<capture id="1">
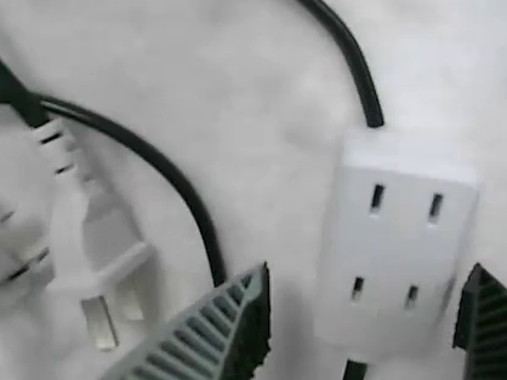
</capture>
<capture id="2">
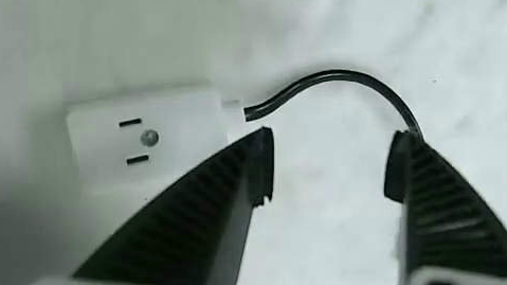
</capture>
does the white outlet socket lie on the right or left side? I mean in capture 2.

left

